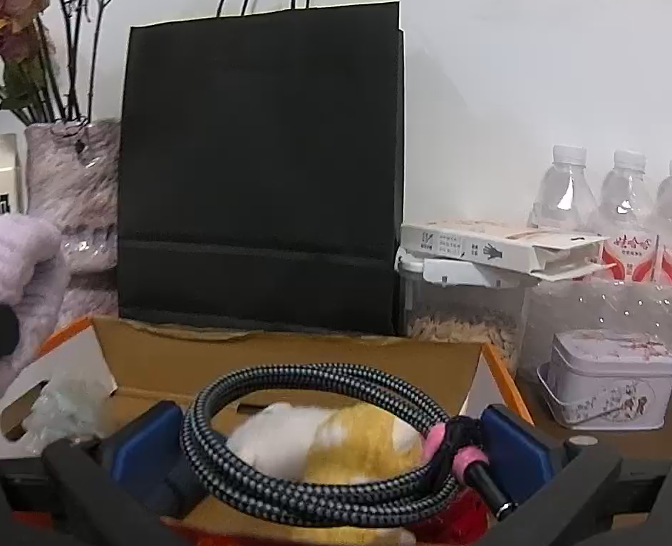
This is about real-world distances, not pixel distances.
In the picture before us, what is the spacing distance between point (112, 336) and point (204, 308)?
85mm

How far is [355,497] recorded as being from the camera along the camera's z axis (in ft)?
0.40

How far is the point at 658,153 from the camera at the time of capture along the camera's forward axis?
451 millimetres

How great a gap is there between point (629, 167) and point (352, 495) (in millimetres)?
447

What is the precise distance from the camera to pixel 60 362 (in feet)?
1.18

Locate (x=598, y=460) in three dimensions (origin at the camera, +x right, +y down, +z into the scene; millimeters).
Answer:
(46, 32, 80)

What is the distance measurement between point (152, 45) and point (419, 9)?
25.6cm

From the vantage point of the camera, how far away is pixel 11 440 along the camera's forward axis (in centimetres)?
28.8

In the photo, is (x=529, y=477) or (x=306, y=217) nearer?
(x=529, y=477)

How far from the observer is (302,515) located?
11.7 cm

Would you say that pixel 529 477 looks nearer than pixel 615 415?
Yes

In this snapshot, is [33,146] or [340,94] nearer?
[340,94]

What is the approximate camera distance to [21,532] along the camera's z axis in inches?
2.14

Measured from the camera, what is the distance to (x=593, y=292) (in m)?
0.45

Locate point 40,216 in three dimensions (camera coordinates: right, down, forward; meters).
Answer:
(-0.284, -0.056, 0.452)

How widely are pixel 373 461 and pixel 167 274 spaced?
0.28m

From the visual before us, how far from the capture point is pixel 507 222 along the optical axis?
1.641 feet

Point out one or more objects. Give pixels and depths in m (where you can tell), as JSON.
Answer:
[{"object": "small tin", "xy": [610, 387], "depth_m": 0.375}, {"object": "coiled braided cable", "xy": [316, 448]}]
